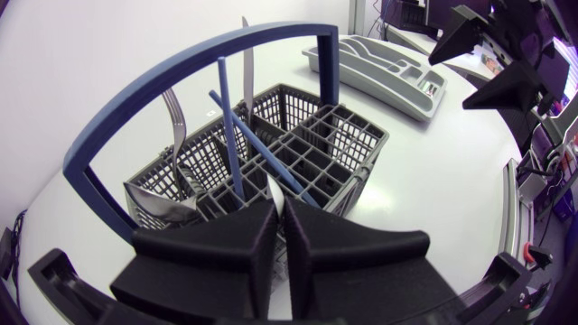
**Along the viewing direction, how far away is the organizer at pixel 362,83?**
41.9 centimeters

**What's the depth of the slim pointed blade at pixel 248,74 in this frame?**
20.8 centimeters

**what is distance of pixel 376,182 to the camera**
27.4 centimeters

